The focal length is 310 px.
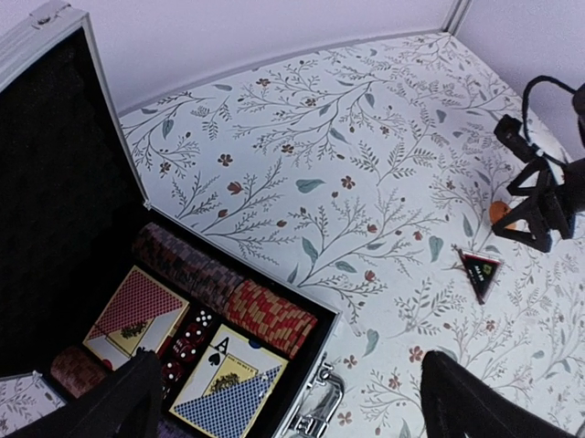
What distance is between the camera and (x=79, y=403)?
5.6 centimetres

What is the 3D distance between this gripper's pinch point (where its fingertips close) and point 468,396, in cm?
5.6

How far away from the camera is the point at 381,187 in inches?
13.91

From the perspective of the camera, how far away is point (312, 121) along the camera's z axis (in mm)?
388

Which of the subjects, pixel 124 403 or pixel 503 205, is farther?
pixel 503 205

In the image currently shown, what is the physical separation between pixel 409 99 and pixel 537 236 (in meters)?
0.28

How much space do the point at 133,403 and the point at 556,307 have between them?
473 mm

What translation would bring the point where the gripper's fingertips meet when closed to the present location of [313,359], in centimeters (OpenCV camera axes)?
(1.8, 6.4, 13.9)

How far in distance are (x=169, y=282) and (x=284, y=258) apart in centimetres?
11.2

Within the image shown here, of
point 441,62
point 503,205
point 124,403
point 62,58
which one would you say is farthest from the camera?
point 441,62

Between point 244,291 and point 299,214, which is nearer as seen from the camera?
point 244,291

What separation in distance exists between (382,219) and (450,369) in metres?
0.27

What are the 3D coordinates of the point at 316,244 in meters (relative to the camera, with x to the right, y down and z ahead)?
(0.027, 0.029, 0.313)

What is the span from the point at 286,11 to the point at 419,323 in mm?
441

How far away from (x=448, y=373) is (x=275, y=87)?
41.1cm

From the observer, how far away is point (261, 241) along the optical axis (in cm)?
30.9

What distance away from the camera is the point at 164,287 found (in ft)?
0.83

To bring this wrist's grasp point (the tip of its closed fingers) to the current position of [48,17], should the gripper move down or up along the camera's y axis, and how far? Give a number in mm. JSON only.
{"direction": "up", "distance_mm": 133}

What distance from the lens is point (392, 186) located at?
14.01 inches

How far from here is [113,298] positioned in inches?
9.47

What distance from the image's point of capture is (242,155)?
0.35 meters

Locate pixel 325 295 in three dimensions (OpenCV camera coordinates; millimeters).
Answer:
(34, 77, 291)

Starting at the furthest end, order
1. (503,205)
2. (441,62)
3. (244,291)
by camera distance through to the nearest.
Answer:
(441,62) → (503,205) → (244,291)

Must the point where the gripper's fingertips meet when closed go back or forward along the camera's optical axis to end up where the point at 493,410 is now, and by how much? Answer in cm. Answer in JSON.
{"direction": "back", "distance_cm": 4.0}

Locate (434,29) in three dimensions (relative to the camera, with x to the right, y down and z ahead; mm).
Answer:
(332, -427, 578)

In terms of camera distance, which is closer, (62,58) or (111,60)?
(62,58)

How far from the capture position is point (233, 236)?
0.31m
